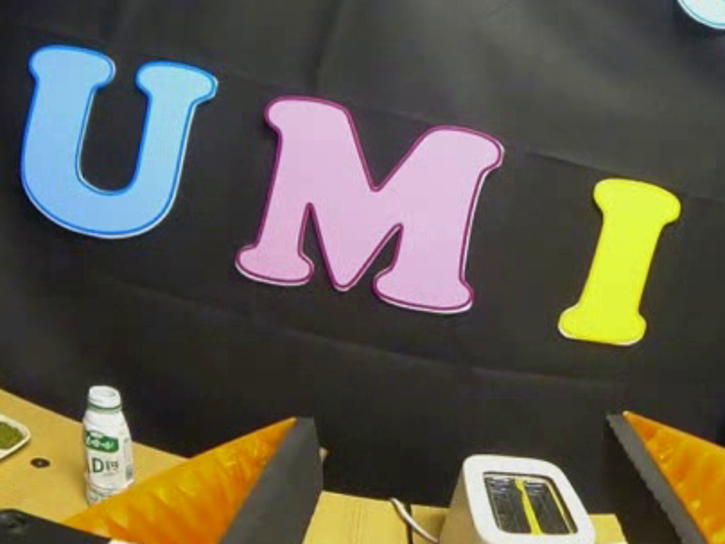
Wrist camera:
Question: I wonder if the spot at pixel (255,149) is further away from the camera than the spot at pixel (325,507).
Answer: Yes.

Question: How much distance separates the camera from the spot at pixel (401,525)? Tell me briefly.
Answer: Depth: 0.748 metres.

Question: how far away is the spot at pixel (478,315) from the camera in this shot
Tell me briefly.
Answer: I'd say 0.929 metres.

Question: please estimate depth for the spot at pixel (375,185)
Tell me briefly.
Answer: Close to 0.909 metres.

Question: What depth would a depth sensor at the camera report for the spot at pixel (139,503)? Tell me briefly.
Answer: The camera is 0.112 metres from the spot at pixel (139,503).

Question: Let me check the distance from the spot at pixel (401,525) to the spot at pixel (325,507). Tell me briefly.
Answer: The distance is about 0.110 metres.

